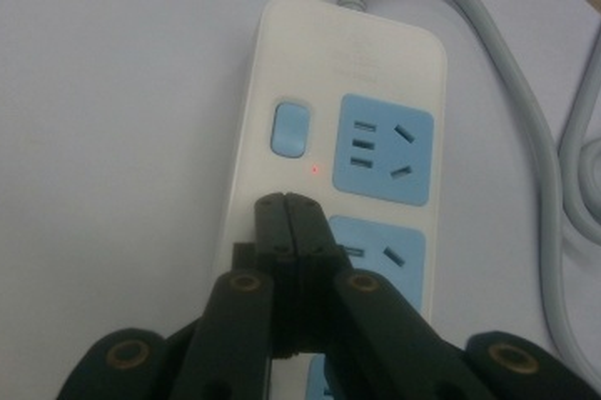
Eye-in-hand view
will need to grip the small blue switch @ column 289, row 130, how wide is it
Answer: 1.1 centimetres
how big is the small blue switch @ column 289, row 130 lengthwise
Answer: 1.8 centimetres
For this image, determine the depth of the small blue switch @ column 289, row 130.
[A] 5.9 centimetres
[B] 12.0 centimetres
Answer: [B]
